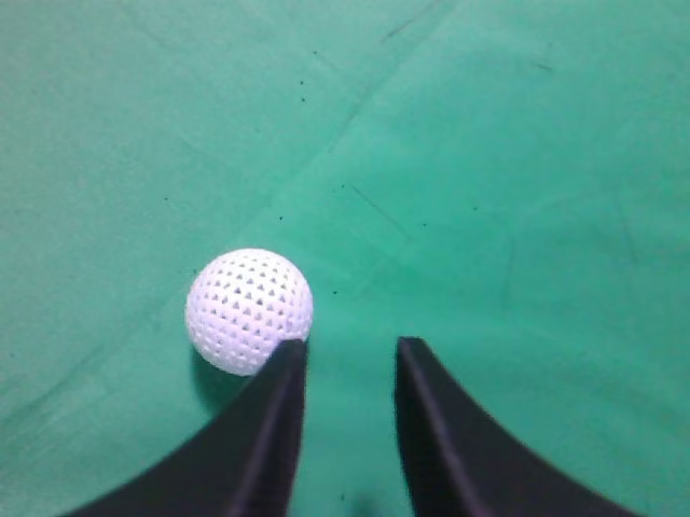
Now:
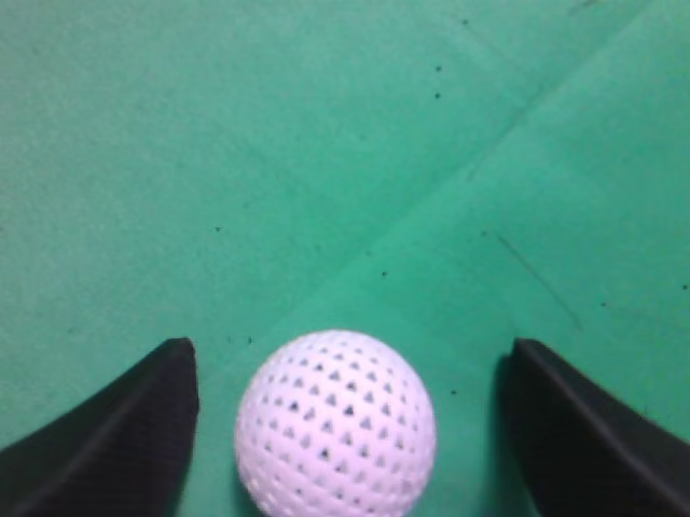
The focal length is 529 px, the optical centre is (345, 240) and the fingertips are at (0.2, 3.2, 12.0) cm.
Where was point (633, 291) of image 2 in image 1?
[442, 214]
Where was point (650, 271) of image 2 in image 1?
[451, 200]
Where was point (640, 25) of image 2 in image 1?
[426, 45]
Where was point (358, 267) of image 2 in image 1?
[263, 216]
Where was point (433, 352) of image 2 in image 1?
[318, 266]
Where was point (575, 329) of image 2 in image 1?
[407, 242]
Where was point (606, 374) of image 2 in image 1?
[431, 270]
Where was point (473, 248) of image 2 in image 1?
[337, 196]
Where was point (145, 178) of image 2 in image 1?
[113, 169]
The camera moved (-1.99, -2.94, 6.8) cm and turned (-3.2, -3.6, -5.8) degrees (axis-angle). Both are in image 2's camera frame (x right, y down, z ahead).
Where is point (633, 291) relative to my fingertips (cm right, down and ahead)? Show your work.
Match in image 1: (442, 214)
Lens distortion: small
With the camera's turn undone = (442, 214) rotated by (3.2, 3.6, 5.8) degrees = (481, 196)
Disparity in x = 481 - 633 = -152 px
Pixels from centre = 481 - 345 = 136 px
Depth = (focal length * move right - pixels from centre * move ahead) / disparity = (529 * (-1.99) - 136 * 6.8) / (-152) = (-1052.71 - 924.8) / (-152) = -1977.51 / (-152) = 13.0 cm
Right of the camera = (x - centre x) * depth / focal length = (633 - 345) * 13.0 / 529 = 7.1 cm
Down from the camera = (y - centre y) * depth / focal length = (291 - 240) * 13.0 / 529 = 1.3 cm
From the fingertips = (right, down, depth) - fingertips = (7.1, 1.3, 13.0) - (0.2, 3.2, 12.0) = (6.9, -1.9, 1.0) cm
Is that point where the fingertips would close? no
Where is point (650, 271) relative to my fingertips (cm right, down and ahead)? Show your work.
Match in image 1: (451, 200)
Lens distortion: small
With the camera's turn undone = (451, 200) rotated by (3.2, 3.6, 5.8) degrees = (492, 182)
Disparity in x = 492 - 650 = -158 px
Pixels from centre = 492 - 345 = 147 px
Depth = (focal length * move right - pixels from centre * move ahead) / disparity = (529 * (-1.99) - 147 * 6.8) / (-158) = (-1052.71 - 999.6) / (-158) = -2052.31 / (-158) = 13.0 cm
Right of the camera = (x - centre x) * depth / focal length = (650 - 345) * 13.0 / 529 = 7.5 cm
Down from the camera = (y - centre y) * depth / focal length = (271 - 240) * 13.0 / 529 = 0.8 cm
From the fingertips = (right, down, depth) - fingertips = (7.5, 0.8, 13.0) - (0.2, 3.2, 12.0) = (7.3, -2.4, 1.0) cm
Is that point where the fingertips would close? no
